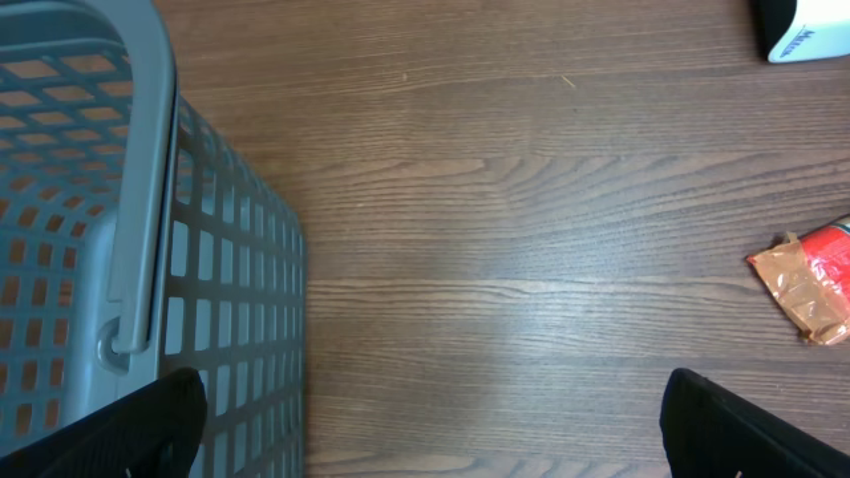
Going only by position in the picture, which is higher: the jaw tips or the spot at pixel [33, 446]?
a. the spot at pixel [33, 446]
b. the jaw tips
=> b. the jaw tips
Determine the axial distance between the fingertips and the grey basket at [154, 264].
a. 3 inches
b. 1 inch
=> a. 3 inches
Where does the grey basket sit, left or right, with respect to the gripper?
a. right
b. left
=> b. left
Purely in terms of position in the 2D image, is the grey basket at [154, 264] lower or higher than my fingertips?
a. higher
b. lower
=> a. higher
